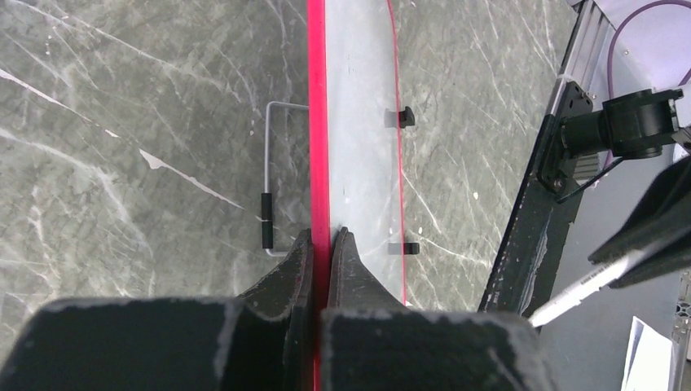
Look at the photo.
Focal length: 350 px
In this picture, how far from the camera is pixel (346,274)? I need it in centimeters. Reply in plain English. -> The distance between the lens and pixel (346,274) is 9.6 centimeters.
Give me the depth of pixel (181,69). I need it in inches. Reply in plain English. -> Pixel (181,69) has a depth from the camera of 12.7 inches.
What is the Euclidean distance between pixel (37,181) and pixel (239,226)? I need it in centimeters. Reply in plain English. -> Pixel (37,181) and pixel (239,226) sit about 15.8 centimeters from each other.
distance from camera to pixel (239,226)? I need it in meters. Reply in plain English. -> Pixel (239,226) is at a depth of 0.335 meters.
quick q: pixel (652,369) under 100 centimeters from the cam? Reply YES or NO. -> YES
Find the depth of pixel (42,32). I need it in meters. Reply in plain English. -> In camera coordinates, pixel (42,32) has a depth of 0.277 meters.
